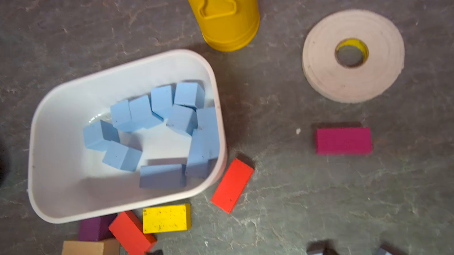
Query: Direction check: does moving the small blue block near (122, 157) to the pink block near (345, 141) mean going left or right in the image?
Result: Right.
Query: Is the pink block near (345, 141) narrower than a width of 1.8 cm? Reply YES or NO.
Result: NO.
